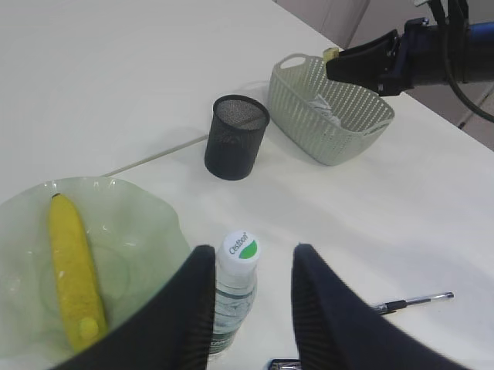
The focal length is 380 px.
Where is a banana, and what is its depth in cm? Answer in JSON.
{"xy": [79, 301], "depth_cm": 37.0}
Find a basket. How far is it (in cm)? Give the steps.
Position in the image: (329, 139)
Edges: (273, 69), (369, 145)
Span in the image = sqrt((369 - 273)^2 + (145 - 69)^2) = 122 px
Actual span: about 21.1 cm
Distance from the camera = focal length * actual span / span in the image = 380 * 21.1 / 122 = 65.7 cm
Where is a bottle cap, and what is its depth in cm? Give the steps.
Position in the image: (237, 256)
Edges: (229, 273), (250, 233)
Span in the image = sqrt((250 - 229)^2 + (273 - 233)^2) = 45 px
Actual span: about 3.4 cm
Distance from the camera = focal length * actual span / span in the image = 380 * 3.4 / 45 = 28.7 cm
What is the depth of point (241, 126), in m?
0.582
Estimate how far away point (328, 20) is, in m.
1.867
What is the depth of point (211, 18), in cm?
95.1
